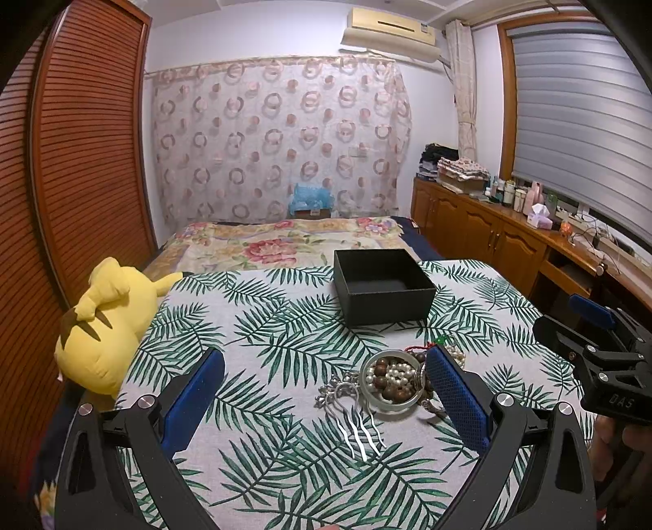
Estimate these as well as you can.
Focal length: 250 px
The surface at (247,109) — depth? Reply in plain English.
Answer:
I'd estimate 1662mm.
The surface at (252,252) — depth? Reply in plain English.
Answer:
I'd estimate 1195mm.
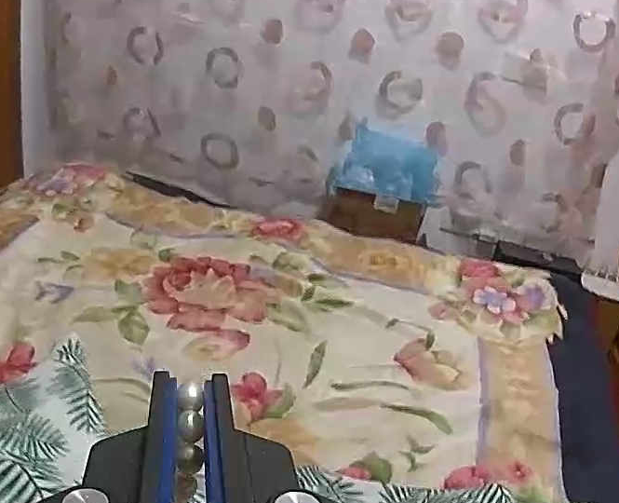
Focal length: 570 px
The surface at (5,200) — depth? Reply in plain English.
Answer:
I'd estimate 1276mm.
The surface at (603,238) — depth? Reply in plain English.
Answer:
I'd estimate 1984mm.
